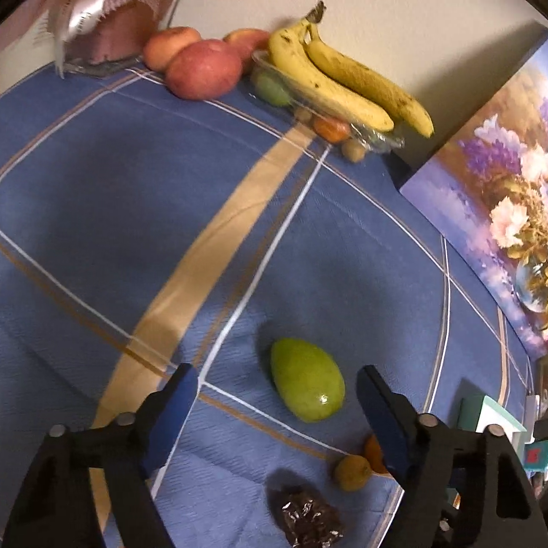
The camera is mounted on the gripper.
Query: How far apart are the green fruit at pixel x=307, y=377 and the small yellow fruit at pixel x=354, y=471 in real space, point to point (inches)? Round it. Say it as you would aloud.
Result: Three inches.
